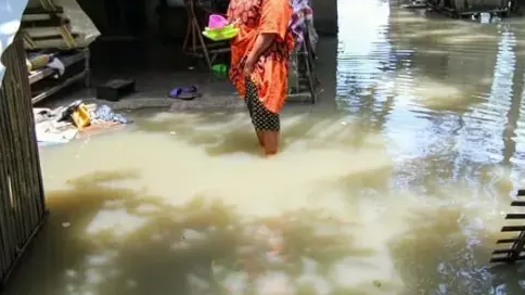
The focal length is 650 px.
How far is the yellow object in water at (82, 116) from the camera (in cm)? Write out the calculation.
Edge pixels: (76, 106), (86, 128)
Real span ~ 24.3 cm
Span in the image = sqrt((86 - 76)**2 + (128 - 106)**2) = 24 px
Distance = focal length * real span / span in the image = 650 * 24.3 / 24 = 658.1 cm
